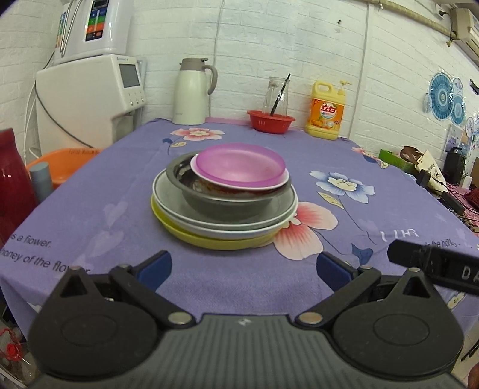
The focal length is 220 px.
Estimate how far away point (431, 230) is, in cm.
29.9
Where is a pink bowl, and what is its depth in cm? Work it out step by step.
Pixel: (239, 168)
Endpoints: (191, 160), (288, 172)
Span in the image = √((288 - 191)² + (172 - 160)²) = 98 px
Real span ≈ 10.8 cm
Distance from the camera = focal length · real span / span in the image = 220 · 10.8 / 98 = 24.2 cm
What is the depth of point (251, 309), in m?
0.158
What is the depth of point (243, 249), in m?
0.225
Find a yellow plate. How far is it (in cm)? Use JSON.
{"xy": [210, 239], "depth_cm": 20.4}
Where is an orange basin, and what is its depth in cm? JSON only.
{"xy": [63, 163], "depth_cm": 61.0}
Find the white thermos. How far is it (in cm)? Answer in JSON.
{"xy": [192, 93], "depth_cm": 69.4}
